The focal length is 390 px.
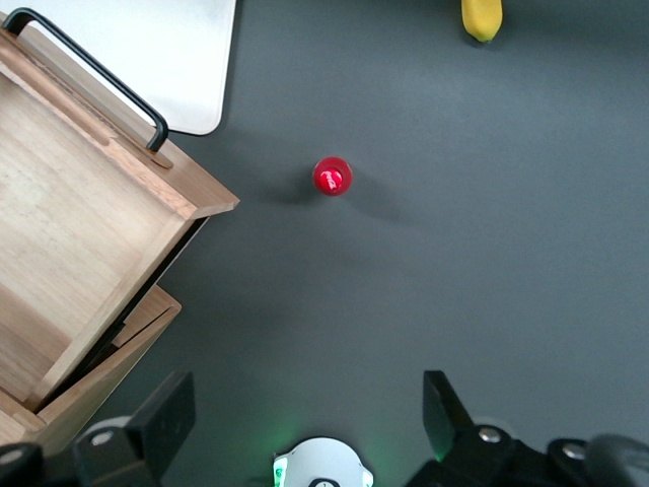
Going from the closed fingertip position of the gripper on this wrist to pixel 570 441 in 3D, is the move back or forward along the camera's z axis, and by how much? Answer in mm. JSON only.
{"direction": "back", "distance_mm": 59}

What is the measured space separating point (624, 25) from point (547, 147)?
0.197 meters

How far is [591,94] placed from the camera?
0.593 metres

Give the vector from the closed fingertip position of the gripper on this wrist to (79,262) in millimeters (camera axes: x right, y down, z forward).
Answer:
(-236, -35, 226)

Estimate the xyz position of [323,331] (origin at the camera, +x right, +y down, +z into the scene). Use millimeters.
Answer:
(-9, 154, 689)

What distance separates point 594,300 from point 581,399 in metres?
0.190

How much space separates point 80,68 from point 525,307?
0.706 m

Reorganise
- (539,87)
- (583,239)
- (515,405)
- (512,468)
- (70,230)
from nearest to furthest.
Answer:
(512,468) → (70,230) → (539,87) → (583,239) → (515,405)

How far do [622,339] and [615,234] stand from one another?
0.191m

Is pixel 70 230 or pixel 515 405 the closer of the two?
pixel 70 230

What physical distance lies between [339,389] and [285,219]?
325 millimetres

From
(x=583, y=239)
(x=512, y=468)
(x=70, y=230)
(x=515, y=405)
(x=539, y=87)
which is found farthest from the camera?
(x=515, y=405)

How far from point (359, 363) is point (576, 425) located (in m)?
0.423

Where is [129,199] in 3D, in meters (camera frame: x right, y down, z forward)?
(-0.186, -0.041, 0.361)

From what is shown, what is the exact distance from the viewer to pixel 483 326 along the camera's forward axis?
2.227ft

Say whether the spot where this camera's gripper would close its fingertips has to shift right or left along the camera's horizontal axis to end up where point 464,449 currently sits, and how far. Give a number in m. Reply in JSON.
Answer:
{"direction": "right", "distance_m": 0.042}

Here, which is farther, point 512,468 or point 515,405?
point 515,405

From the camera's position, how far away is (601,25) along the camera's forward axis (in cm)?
57.2

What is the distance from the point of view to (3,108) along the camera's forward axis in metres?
0.361

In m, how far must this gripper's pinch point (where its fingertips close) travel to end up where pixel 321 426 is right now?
0.645

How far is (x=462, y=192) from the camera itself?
63.0cm

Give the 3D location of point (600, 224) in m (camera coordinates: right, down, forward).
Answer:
(0.446, -0.031, 0.635)

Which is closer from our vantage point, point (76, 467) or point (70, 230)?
point (76, 467)

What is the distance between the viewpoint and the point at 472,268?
2.155 feet

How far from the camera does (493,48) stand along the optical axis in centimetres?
58.2

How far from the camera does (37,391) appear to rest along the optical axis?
34.2 cm

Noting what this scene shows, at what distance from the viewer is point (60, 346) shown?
398 mm
